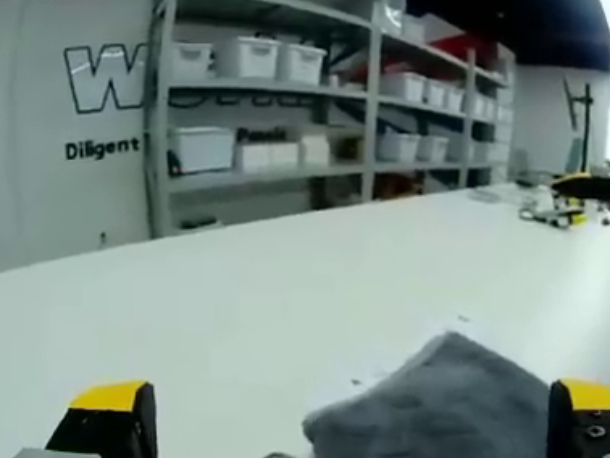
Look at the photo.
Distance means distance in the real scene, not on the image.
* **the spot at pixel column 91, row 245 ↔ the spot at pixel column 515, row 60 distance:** 6.57 meters
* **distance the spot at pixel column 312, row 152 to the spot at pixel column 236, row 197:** 0.67 meters
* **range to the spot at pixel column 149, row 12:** 1.84 meters
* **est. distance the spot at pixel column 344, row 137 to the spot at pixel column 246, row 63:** 1.48 meters
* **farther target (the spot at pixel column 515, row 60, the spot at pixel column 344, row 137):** the spot at pixel column 515, row 60
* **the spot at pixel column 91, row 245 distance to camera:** 2.02 meters
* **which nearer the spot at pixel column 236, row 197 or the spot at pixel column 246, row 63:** the spot at pixel column 246, row 63
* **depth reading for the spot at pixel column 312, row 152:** 2.54 meters
